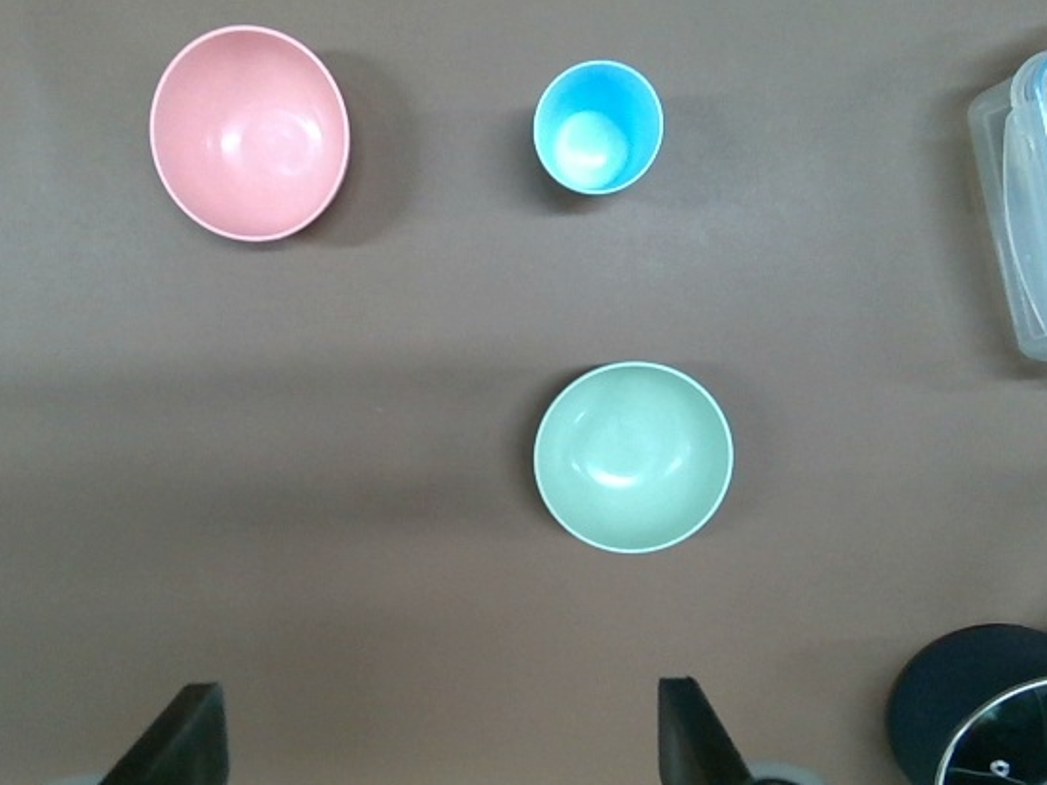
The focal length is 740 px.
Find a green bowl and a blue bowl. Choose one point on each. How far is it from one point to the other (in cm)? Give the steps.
Green bowl: pixel (633, 445), depth ≈ 54.6 cm
Blue bowl: pixel (599, 122), depth ≈ 50.5 cm
Gap in the image plane ≈ 22.6 cm
Depth gap = 54.6 − 50.5 = 4.1 cm
Distance = √(gap in the image plane² + depth gap²) = √(22.6² + 4.1²) = 23.0 cm
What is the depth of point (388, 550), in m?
0.583
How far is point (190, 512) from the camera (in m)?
0.591
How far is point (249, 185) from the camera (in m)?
0.522
